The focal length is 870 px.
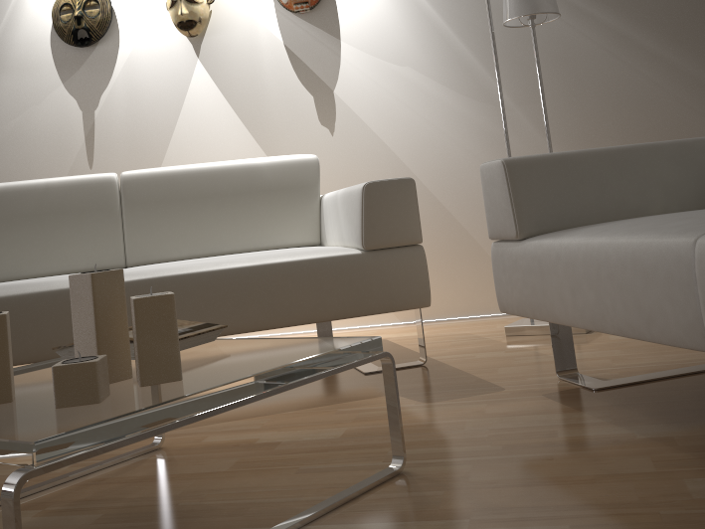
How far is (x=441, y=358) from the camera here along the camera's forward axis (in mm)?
2866

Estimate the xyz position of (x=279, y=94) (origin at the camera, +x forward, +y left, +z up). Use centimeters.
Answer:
(387, 33, 76)

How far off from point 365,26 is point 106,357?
108 inches

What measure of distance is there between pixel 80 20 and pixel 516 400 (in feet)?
9.49

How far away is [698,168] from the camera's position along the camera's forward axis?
7.31ft

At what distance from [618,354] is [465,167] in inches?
53.2

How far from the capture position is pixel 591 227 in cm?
195

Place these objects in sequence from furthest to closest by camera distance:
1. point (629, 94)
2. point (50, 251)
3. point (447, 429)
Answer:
point (629, 94), point (50, 251), point (447, 429)

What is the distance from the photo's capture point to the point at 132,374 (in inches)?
60.7

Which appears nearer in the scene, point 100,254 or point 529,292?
point 529,292

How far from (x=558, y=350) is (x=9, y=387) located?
1.44m

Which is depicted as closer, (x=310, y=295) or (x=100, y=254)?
(x=310, y=295)

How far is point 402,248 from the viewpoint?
2.62 meters

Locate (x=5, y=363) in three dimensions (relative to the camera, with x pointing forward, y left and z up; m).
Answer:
(1.39, 0.54, -0.15)

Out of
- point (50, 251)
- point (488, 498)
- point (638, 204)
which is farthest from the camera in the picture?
point (50, 251)

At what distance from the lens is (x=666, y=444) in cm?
166

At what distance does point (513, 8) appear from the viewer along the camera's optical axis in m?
3.00

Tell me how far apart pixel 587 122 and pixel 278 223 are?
1.40 metres

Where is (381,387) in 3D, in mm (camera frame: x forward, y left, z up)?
(2510, -79, -335)

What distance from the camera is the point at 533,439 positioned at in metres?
1.81

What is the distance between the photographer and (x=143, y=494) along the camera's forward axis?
173 cm

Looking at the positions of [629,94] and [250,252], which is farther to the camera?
[629,94]

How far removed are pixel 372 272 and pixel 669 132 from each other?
1.66m
